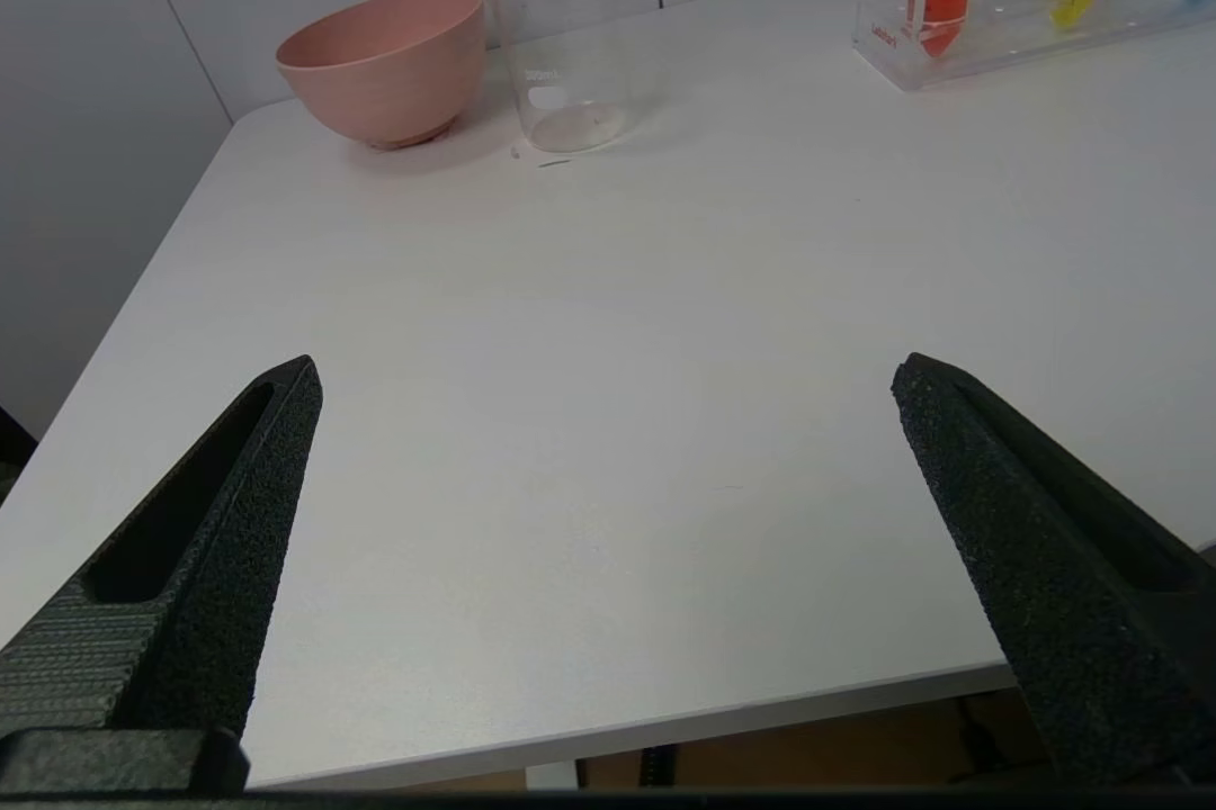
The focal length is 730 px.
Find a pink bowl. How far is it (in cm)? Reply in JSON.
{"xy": [380, 65], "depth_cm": 44.5}
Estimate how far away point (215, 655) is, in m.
0.080
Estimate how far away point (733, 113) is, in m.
0.444
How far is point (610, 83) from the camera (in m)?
0.474
